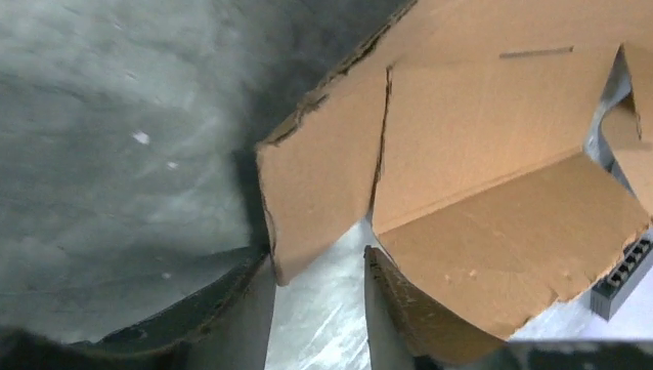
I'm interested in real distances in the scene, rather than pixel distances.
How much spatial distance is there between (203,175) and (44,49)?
0.047 metres

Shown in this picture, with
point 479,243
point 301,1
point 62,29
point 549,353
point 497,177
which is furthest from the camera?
point 497,177

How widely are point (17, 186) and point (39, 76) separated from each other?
24mm

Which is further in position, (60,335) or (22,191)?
(60,335)

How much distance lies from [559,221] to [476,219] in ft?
0.159

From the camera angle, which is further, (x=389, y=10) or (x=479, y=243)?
(x=479, y=243)

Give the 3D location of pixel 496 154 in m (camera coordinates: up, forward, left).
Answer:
(0.014, 0.203, -0.079)

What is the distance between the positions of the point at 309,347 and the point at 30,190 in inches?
5.31

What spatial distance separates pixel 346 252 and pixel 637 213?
6.76 inches

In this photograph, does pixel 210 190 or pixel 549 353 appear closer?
pixel 549 353

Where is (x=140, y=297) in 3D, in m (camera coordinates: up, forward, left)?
(-0.033, 0.128, 0.054)

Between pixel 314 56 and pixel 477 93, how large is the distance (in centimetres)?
7.7

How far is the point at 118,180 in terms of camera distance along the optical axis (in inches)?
4.27

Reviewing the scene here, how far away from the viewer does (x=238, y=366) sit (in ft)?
0.323

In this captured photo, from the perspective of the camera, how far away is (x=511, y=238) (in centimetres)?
19.3

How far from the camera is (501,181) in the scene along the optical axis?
0.716 feet

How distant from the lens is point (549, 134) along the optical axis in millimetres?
226

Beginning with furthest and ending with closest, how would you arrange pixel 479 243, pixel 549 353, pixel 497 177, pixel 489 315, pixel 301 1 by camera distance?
pixel 497 177
pixel 479 243
pixel 489 315
pixel 301 1
pixel 549 353

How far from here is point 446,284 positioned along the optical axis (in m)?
0.166

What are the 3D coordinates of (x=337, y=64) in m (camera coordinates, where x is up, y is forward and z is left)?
(0.036, 0.133, -0.003)

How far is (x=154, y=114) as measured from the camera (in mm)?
106

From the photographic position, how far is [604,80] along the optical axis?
0.238m

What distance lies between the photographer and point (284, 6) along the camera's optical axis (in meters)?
0.114
